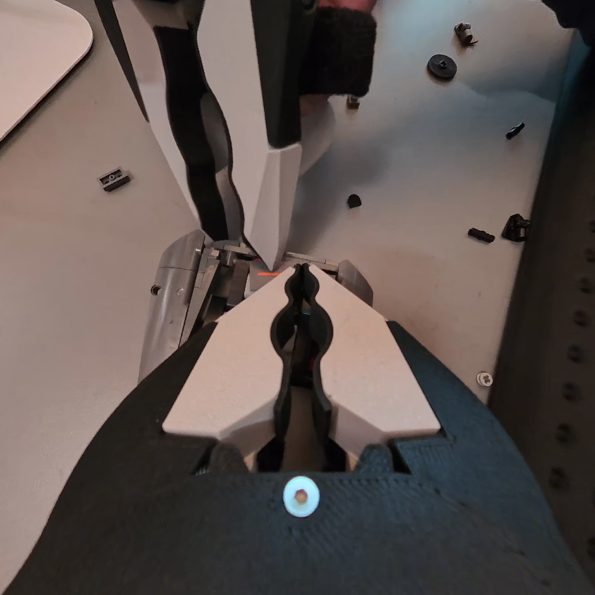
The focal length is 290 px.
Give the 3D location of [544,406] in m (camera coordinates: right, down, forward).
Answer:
(0.128, 0.057, 0.147)

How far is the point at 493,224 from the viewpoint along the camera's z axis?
0.196 m

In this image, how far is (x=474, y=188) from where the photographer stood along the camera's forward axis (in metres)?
0.203

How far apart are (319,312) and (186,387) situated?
1.91 inches

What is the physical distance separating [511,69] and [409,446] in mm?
323

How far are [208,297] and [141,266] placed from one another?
5.1 cm

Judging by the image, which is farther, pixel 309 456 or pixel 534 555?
pixel 309 456

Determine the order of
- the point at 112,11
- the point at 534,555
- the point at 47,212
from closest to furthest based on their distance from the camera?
the point at 534,555
the point at 112,11
the point at 47,212

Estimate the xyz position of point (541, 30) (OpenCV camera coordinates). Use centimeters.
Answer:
(21.9, -23.9, 25.3)

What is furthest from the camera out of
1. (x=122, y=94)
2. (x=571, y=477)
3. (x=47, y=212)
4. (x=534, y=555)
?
(x=122, y=94)

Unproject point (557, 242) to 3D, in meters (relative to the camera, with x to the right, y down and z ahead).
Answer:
(0.164, -0.034, 0.178)

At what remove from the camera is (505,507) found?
0.051 meters

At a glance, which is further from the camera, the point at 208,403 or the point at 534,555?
the point at 208,403

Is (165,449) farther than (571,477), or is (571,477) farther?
(571,477)

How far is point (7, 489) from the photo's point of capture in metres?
0.134

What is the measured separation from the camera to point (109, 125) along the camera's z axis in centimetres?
18.8

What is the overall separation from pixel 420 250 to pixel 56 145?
0.778 ft

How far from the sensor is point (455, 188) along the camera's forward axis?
201 millimetres

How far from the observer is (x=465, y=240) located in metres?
0.191

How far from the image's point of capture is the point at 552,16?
0.259 metres

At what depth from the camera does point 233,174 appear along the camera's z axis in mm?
112

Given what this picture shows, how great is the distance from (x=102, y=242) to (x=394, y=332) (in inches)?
6.63

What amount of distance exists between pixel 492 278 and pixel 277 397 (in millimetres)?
179
